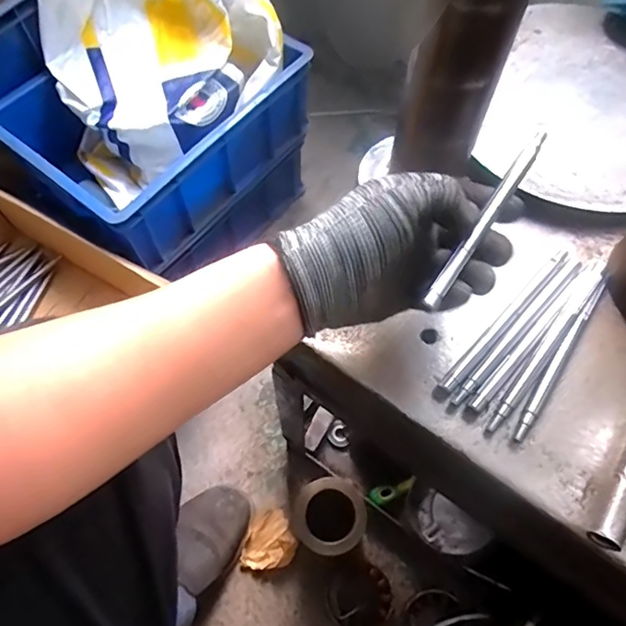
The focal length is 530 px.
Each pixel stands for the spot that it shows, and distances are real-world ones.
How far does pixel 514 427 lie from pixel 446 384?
5.6 centimetres

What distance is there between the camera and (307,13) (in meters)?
1.089

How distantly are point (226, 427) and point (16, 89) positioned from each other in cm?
57.1

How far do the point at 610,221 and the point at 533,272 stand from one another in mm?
97

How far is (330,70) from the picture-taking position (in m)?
1.154

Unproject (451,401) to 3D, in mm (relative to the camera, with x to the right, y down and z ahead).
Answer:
(101, 65, 388)

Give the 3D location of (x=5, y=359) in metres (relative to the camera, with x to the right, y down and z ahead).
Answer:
(-0.162, 0.025, 0.281)

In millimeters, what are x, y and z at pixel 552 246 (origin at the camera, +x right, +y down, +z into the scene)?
(200, -56, 445)

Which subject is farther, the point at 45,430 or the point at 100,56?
the point at 100,56

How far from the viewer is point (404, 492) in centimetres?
73.9

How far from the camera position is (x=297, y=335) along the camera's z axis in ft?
1.075

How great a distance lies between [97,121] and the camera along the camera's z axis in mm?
760

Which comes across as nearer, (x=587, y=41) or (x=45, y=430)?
(x=45, y=430)

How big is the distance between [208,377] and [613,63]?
0.502m

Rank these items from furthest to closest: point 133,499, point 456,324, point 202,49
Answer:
point 202,49 > point 456,324 > point 133,499

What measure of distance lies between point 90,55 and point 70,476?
69.4 cm

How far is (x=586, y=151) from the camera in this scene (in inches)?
18.49

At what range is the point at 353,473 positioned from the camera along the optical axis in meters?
0.788

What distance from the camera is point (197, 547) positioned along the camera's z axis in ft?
2.260

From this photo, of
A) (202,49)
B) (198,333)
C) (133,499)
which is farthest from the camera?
(202,49)

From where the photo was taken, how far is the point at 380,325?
1.378 ft

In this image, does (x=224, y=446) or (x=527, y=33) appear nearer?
(x=527, y=33)

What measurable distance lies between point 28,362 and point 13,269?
61.5 cm
